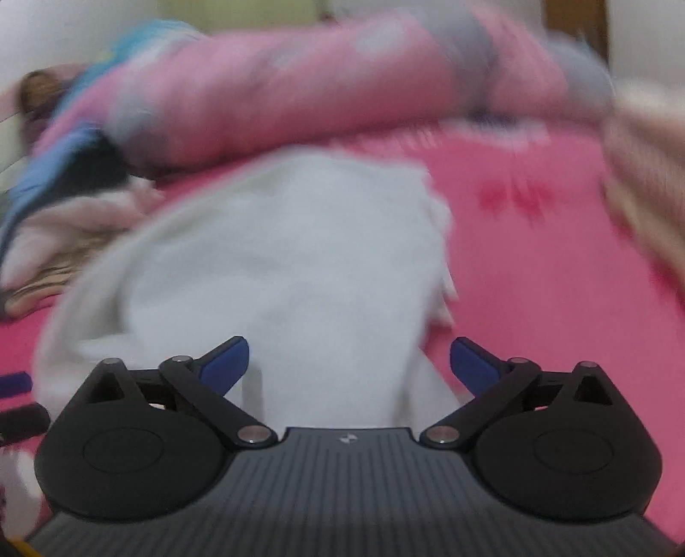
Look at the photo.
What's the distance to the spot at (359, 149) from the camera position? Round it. 47 cm
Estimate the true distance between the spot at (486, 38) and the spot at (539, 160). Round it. 29 cm
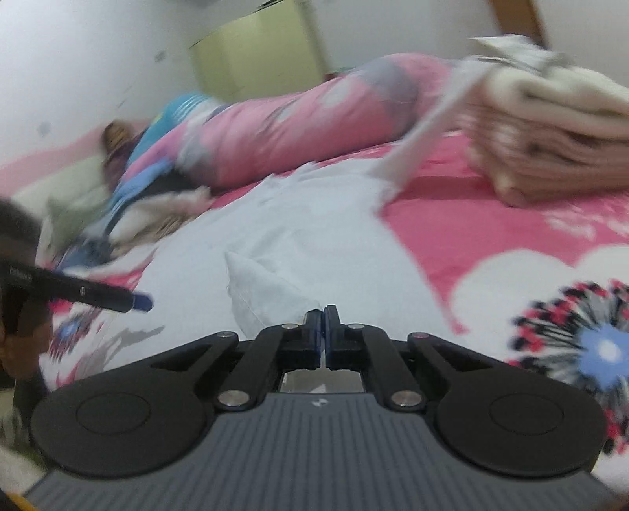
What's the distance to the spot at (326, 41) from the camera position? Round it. 215 cm
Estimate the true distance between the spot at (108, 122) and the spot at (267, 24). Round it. 144 cm
